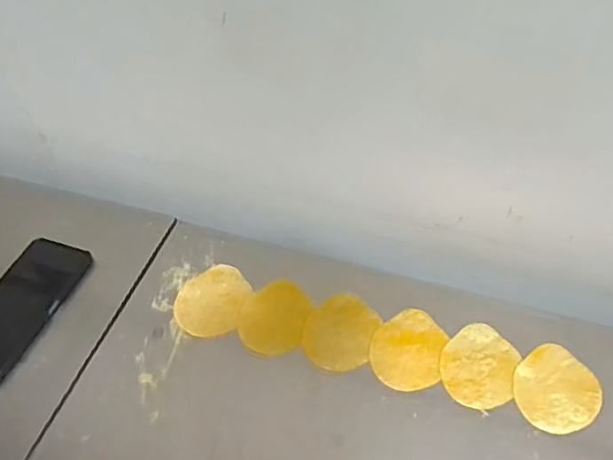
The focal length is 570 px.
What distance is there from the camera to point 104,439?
1.743 ft

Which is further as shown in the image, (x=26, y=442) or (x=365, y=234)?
(x=365, y=234)

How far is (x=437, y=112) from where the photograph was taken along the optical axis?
0.583 meters

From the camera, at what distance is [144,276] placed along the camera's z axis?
645 mm

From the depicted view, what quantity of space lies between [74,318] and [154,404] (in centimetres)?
14.1

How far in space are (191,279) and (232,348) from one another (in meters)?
0.099

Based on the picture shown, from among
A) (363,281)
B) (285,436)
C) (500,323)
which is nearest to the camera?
(285,436)

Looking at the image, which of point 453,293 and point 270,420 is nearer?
point 270,420

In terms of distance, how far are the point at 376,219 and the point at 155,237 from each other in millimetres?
260

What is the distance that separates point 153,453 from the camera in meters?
0.523

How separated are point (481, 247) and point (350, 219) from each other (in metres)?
0.148

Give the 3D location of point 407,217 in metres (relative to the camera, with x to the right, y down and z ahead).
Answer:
(0.111, -0.014, 0.619)

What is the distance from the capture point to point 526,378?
0.540m

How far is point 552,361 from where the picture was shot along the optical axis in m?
0.549

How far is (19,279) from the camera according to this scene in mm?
643

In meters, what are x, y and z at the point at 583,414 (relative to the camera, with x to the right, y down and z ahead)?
(0.258, 0.172, 0.514)

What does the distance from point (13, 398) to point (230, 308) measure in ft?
0.721

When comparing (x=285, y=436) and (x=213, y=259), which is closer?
(x=285, y=436)

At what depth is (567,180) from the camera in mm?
551

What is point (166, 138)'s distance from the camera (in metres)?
0.668

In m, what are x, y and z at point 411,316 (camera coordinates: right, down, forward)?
(0.111, 0.091, 0.591)

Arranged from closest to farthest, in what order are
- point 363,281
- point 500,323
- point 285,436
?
point 285,436 → point 500,323 → point 363,281

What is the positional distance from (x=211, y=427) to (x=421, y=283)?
0.857 feet
